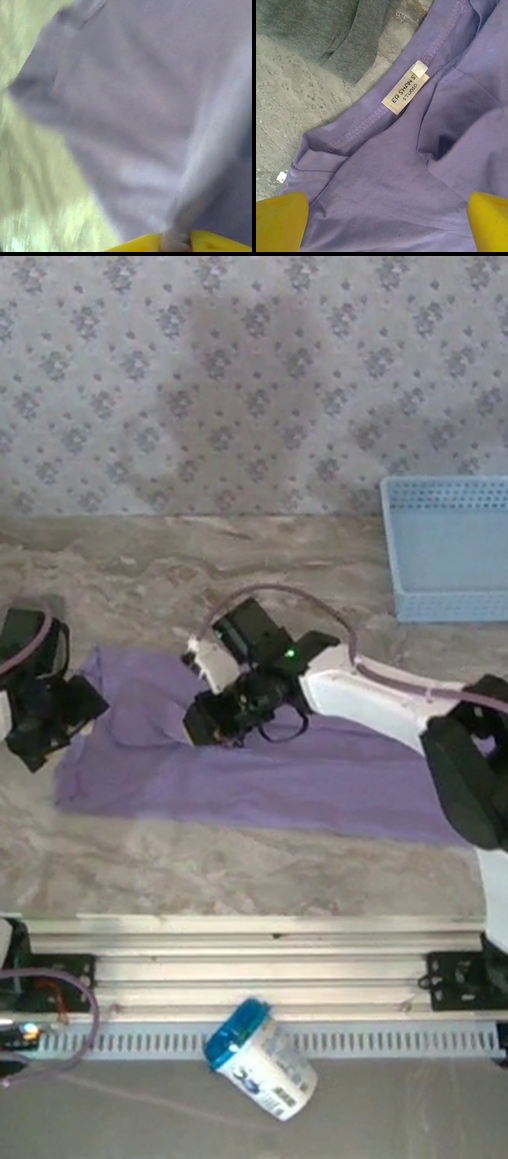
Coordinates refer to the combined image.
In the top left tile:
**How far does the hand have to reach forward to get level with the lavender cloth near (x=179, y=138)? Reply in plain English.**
The gripper's remaining advance to be level with the lavender cloth near (x=179, y=138) is 0.094 m.

